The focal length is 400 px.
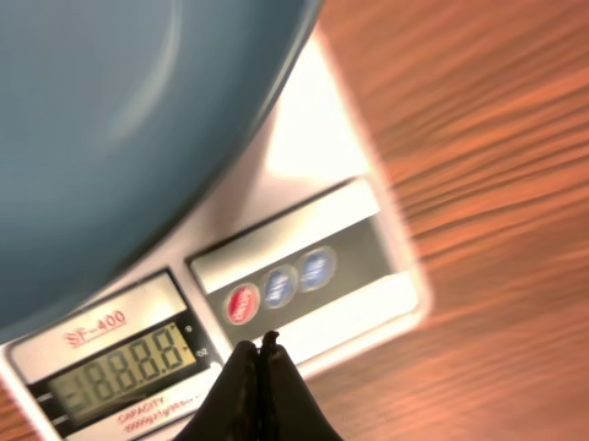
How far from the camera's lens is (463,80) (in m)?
0.162

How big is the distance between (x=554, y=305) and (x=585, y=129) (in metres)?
0.073

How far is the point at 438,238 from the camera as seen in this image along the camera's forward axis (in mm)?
166

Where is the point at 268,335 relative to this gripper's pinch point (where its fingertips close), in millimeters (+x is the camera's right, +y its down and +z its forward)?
(-1, 6, 44)

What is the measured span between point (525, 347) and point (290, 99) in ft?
0.461

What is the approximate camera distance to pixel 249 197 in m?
0.135

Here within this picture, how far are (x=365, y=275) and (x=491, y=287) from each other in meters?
0.060

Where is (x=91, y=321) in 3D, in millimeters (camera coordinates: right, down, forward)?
(-72, 36, 135)

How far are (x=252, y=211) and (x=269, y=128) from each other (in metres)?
0.029

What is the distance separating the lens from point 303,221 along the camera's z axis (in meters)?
0.139

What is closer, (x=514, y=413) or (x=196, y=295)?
(x=196, y=295)

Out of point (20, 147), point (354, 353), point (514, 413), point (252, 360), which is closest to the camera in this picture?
point (252, 360)

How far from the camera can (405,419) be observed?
17.0 cm

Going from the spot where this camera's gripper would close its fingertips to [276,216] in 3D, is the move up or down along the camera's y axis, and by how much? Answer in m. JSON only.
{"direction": "up", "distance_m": 0.035}

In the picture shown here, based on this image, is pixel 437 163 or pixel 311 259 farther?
pixel 437 163

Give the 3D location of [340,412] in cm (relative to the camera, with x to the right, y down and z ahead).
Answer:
(1.9, 8.0, 16.7)

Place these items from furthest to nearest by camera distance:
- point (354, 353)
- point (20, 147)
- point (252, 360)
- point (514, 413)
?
point (514, 413) > point (354, 353) > point (20, 147) > point (252, 360)

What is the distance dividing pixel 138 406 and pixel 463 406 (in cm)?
13.2

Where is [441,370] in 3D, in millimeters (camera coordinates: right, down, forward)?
(61, 63, 170)

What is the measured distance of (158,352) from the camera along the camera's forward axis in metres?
0.140

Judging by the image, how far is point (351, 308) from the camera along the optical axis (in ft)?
0.484

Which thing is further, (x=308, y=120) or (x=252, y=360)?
(x=308, y=120)

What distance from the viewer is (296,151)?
0.135 meters

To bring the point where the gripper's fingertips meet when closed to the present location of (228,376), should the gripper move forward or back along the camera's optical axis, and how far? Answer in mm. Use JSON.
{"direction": "back", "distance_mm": 22}

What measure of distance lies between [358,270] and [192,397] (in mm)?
78

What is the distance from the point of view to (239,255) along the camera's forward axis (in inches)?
5.44

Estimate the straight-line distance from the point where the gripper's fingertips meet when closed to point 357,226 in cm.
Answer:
6.5
